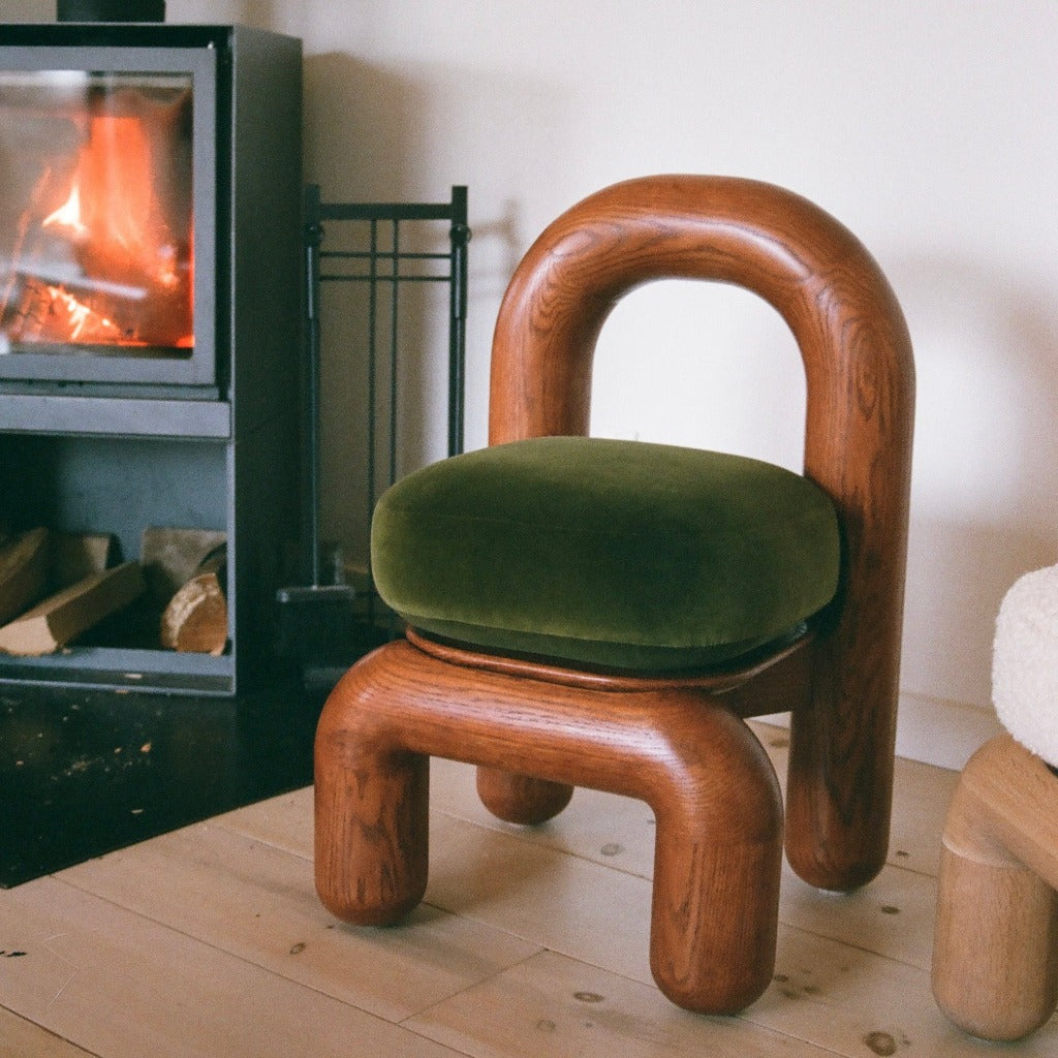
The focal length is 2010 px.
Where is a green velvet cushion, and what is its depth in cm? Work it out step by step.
Position in the image: (607, 552)
Opposite edges: (371, 545), (838, 558)
Size in pixels = sqrt((838 - 371)^2 + (558 - 545)^2) = 467 px
True size: about 41.1 cm
Distance from the camera = focal length * true size / size in pixels = 2010 * 41.1 / 467 = 176.9 cm
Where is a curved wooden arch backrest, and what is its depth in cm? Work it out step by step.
Position in the image: (822, 335)
Opposite edges: (600, 191), (891, 737)
Size in pixels = sqrt((891 - 600)^2 + (737 - 191)^2) = 619 px
True size: about 61.1 cm
Distance from the camera = focal length * true size / size in pixels = 2010 * 61.1 / 619 = 198.4 cm
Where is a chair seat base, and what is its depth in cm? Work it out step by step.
Position in the image: (560, 755)
Opposite edges: (318, 730), (779, 864)
Size in pixels = sqrt((779 - 318)^2 + (864 - 730)^2) = 480 px
True size: about 42.7 cm
Distance from the camera = focal length * true size / size in pixels = 2010 * 42.7 / 480 = 178.8 cm
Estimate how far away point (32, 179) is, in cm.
265.1
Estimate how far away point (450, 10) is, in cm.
279.2
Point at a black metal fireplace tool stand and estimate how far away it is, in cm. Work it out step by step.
Position in the image: (382, 323)
Opposite edges: (322, 679), (399, 206)
Size in pixels = sqrt((399 - 322)^2 + (679 - 206)^2) = 479 px
True size: about 66.1 cm
Distance from the camera = focal length * true size / size in pixels = 2010 * 66.1 / 479 = 277.4 cm
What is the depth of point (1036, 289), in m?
2.274
